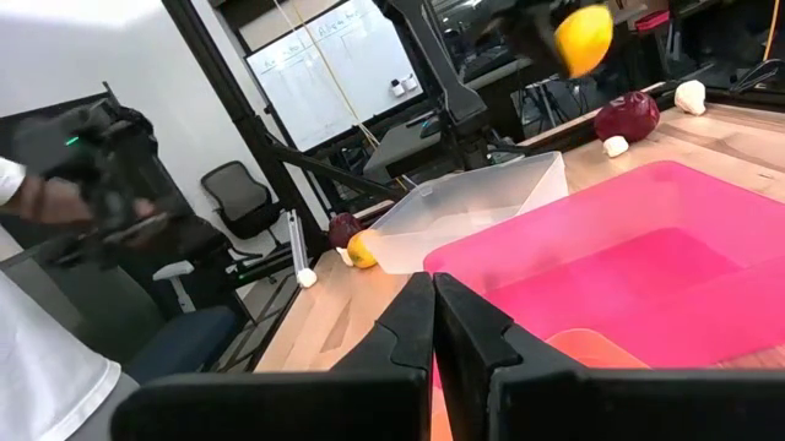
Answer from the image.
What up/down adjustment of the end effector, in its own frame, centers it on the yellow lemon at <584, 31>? Up 9.4cm
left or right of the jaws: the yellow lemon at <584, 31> Right
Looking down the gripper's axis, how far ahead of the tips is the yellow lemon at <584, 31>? 32.4cm
